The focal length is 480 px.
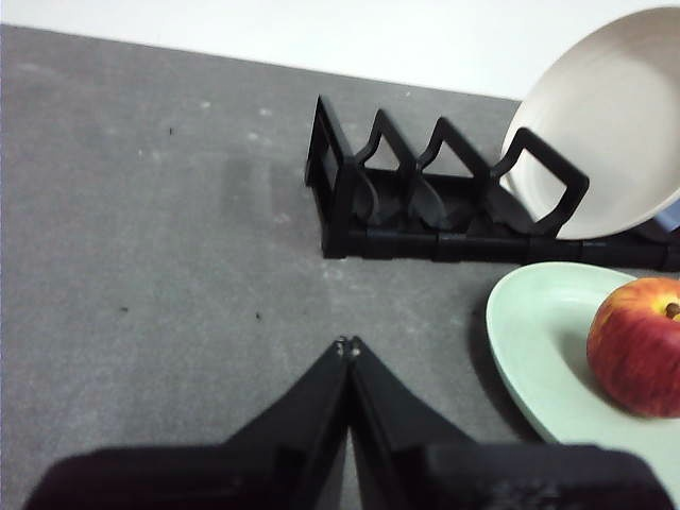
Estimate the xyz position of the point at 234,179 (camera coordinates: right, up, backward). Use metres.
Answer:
(-0.096, 0.065, -0.410)

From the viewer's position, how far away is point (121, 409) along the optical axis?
0.728 ft

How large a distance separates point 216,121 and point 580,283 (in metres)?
0.373

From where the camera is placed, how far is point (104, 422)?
0.215m

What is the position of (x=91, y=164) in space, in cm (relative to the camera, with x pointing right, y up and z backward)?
(-20.2, 7.2, -38.4)

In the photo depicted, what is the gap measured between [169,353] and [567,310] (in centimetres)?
26.3

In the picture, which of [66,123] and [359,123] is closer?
[66,123]

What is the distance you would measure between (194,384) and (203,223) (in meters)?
0.143

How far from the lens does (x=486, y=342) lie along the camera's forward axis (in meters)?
0.308

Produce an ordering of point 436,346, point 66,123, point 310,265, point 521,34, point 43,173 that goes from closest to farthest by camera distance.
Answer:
point 436,346
point 310,265
point 43,173
point 66,123
point 521,34

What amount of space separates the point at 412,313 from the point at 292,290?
8.0cm

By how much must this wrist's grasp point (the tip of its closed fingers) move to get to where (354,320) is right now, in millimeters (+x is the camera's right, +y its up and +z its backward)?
(4, -14, -167)

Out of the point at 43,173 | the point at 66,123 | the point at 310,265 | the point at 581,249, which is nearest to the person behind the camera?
the point at 310,265

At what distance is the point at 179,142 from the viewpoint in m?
0.442

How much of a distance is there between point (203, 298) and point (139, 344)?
1.87 inches

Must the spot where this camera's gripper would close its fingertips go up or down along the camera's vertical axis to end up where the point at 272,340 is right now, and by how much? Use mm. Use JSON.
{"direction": "down", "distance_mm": 21}

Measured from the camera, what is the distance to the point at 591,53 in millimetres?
435

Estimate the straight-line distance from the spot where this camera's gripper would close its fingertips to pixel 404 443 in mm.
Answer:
55

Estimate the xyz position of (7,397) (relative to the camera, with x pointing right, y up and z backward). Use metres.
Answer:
(-0.152, -0.064, -0.216)

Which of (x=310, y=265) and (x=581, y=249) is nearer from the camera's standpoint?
(x=310, y=265)

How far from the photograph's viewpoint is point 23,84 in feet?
1.564

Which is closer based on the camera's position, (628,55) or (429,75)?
(628,55)

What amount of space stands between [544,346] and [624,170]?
173mm

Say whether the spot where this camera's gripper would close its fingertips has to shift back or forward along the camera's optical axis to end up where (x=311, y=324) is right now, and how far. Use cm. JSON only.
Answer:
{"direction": "forward", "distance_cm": 15.6}

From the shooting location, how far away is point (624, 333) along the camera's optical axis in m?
0.258

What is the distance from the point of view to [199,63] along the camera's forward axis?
63.5 centimetres

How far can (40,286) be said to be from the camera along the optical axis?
272 millimetres
